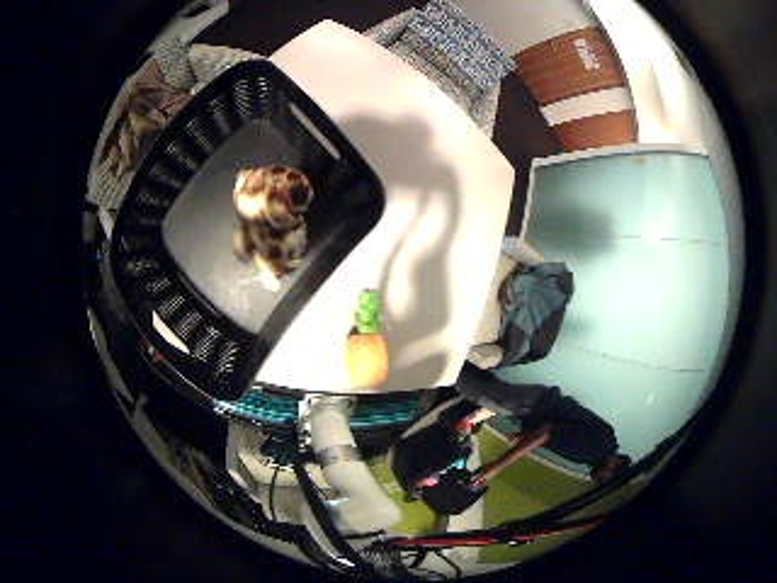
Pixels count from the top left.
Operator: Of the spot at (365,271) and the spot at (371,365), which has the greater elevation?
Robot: the spot at (371,365)
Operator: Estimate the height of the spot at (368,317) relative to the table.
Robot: about 3.2 centimeters
